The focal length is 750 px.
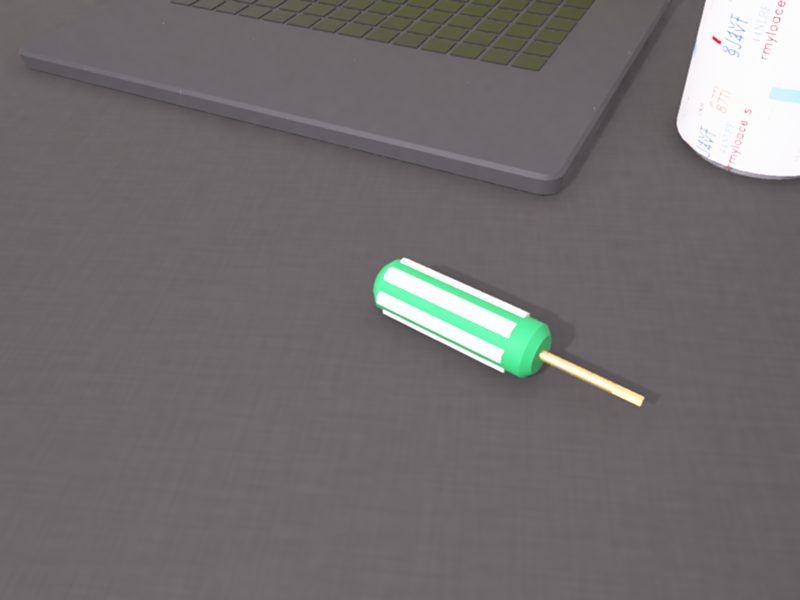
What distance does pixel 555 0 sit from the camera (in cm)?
49.1

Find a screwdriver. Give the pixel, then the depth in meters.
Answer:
(475,323), 0.264 meters

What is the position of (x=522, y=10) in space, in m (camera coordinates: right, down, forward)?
(0.079, -0.187, 0.483)

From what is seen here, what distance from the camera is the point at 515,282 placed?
308 mm

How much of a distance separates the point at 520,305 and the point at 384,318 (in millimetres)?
54

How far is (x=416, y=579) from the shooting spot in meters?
0.21

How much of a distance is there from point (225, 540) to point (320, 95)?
25.8 cm

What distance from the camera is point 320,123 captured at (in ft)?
1.27

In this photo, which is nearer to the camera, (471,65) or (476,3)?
(471,65)

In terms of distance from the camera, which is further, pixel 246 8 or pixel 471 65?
pixel 246 8

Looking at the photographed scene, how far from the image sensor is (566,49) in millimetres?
439

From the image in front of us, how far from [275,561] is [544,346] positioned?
0.374 feet

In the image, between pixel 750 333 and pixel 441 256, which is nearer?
pixel 750 333

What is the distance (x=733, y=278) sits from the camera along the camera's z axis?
305mm

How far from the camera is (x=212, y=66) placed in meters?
0.44

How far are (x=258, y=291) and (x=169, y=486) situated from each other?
0.310ft

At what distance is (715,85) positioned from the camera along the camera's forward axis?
0.34 m

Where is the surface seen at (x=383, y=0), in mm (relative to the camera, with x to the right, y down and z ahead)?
(-11, -200, 501)
